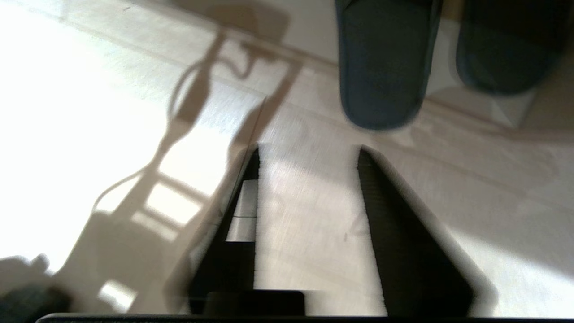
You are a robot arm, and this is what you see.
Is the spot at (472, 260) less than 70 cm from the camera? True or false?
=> True
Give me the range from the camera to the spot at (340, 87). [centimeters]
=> 27.2 cm
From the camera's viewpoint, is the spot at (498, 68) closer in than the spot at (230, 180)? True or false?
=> True
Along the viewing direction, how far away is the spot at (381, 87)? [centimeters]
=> 26.1 cm
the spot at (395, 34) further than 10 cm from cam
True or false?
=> True
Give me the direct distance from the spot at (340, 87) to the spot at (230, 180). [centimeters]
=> 19.4 cm
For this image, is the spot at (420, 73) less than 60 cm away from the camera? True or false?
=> True
